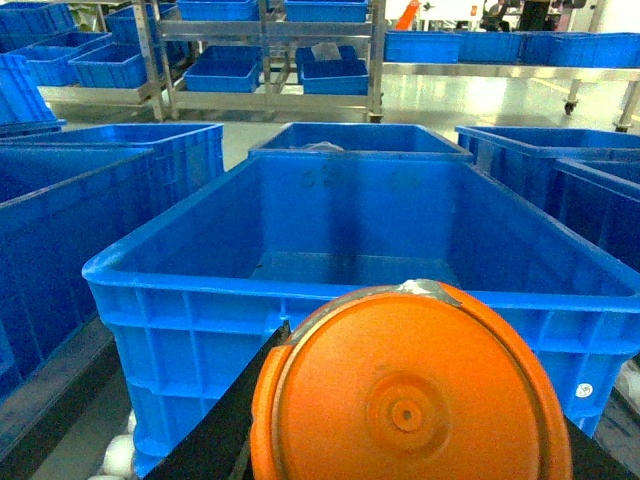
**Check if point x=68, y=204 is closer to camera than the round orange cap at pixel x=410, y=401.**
No

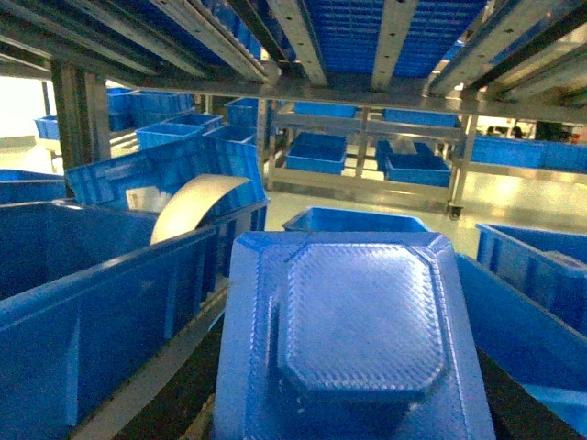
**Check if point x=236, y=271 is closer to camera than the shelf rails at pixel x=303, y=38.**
Yes

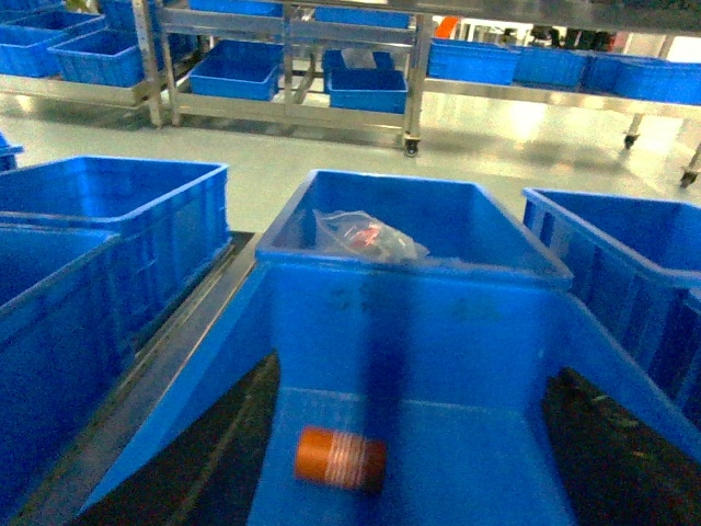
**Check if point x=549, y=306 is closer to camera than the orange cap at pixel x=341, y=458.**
No

